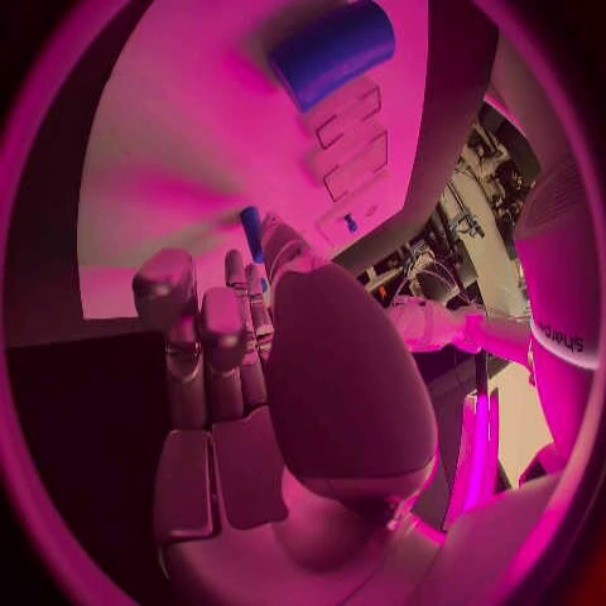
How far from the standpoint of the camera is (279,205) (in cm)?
16.1

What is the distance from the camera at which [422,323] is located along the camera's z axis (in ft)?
1.08

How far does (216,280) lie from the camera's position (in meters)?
0.21

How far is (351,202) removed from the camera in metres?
0.20

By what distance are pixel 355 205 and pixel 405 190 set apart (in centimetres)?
12.6

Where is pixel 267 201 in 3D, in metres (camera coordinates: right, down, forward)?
(-0.029, -0.077, 0.149)

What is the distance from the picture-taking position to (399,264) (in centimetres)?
150.8

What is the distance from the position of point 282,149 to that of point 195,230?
0.09 m

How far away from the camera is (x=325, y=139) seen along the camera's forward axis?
0.339 ft

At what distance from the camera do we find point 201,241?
0.480 ft

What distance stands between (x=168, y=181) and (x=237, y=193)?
57 millimetres

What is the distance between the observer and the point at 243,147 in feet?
0.31

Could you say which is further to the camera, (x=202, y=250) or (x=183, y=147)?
(x=202, y=250)

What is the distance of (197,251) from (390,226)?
0.41 m

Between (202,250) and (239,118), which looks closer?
(239,118)

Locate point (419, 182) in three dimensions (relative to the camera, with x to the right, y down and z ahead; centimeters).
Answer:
(22.3, -17.7, 23.4)

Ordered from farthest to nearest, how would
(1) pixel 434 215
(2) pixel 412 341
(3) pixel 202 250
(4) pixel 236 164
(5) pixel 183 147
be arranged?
1. (1) pixel 434 215
2. (2) pixel 412 341
3. (3) pixel 202 250
4. (4) pixel 236 164
5. (5) pixel 183 147

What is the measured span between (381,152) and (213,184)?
0.477ft

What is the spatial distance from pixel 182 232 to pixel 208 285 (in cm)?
9.8

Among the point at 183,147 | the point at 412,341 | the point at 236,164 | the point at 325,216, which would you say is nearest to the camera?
the point at 183,147

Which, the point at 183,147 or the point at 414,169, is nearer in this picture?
the point at 183,147

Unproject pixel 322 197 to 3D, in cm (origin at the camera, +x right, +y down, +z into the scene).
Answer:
(2.8, -9.6, 17.9)

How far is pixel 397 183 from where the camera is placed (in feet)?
0.69
